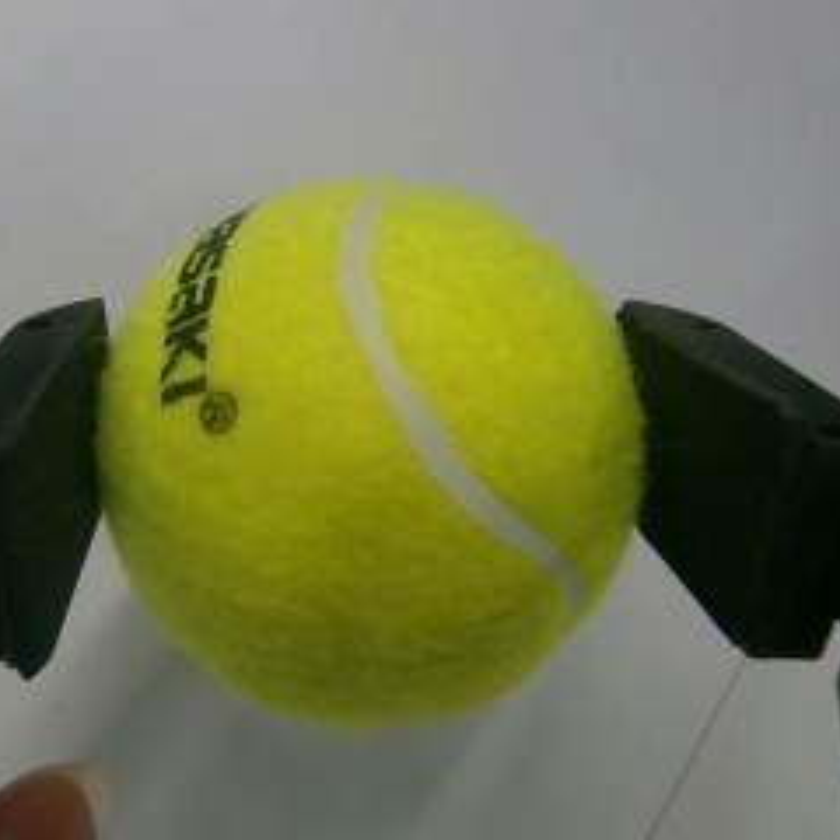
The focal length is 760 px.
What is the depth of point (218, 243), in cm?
7.6
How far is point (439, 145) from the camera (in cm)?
19.4
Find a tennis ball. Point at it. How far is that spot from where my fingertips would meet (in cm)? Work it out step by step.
Where the fingertips would meet: at (345, 387), depth ≈ 10.8 cm
Tennis ball: at (369, 411), depth ≈ 6.2 cm
Ahead = object depth - fingertip depth = 6.2 - 10.8 = -4.6 cm
Right of the fingertips ≈ 0.0 cm
Down from the fingertips ≈ 0.4 cm
Distance = sqrt(ahead^2 + right^2 + down^2) = sqrt((-4.6)^2 + 0.0^2 + 0.4^2) = 4.6 cm
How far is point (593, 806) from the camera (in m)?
0.142
